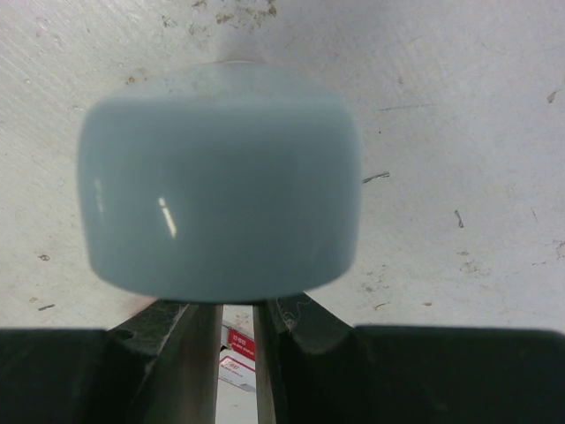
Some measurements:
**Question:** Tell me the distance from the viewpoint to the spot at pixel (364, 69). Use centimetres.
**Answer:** Approx. 13.9 centimetres

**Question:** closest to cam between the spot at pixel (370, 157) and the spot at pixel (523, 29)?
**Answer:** The spot at pixel (523, 29)

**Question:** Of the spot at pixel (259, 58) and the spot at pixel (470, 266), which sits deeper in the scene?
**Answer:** The spot at pixel (470, 266)

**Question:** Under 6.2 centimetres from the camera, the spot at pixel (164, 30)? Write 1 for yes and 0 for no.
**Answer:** 0

